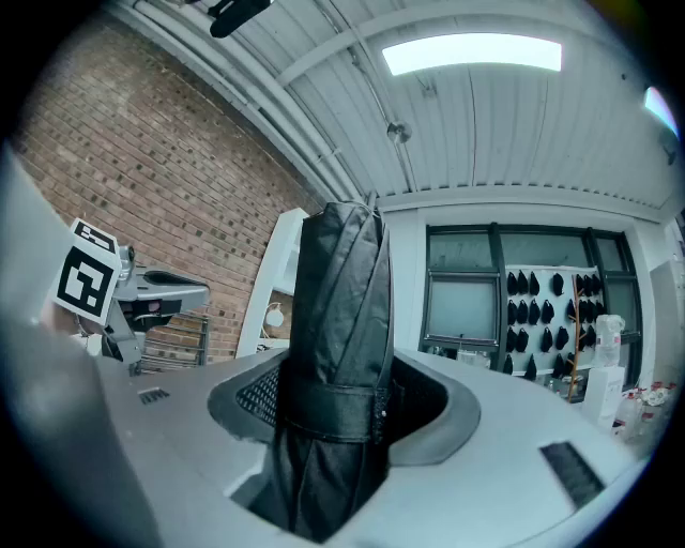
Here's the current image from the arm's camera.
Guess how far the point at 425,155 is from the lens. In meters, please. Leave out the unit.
1.396

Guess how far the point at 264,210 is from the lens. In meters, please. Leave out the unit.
1.272

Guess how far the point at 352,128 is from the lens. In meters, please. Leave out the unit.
1.301

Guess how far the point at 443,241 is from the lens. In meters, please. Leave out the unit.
2.045

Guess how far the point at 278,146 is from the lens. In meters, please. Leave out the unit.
1.253

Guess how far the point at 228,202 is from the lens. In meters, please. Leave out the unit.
0.997

